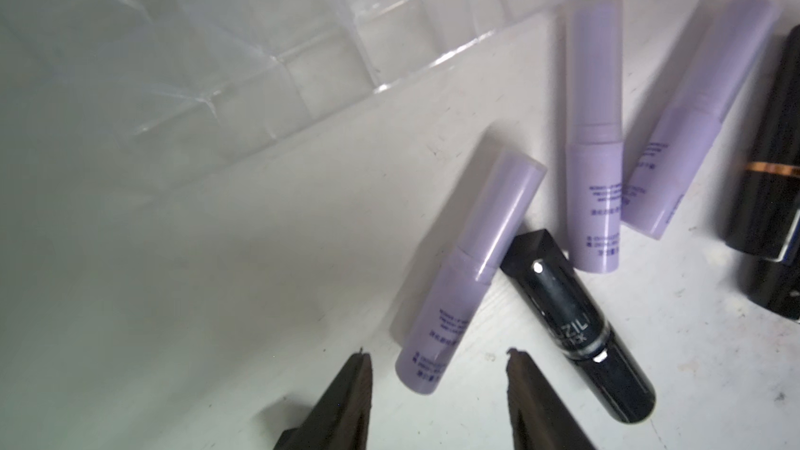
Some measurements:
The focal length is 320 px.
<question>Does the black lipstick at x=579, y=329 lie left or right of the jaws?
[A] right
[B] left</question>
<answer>A</answer>
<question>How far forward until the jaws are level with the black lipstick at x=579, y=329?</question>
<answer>13 mm.</answer>
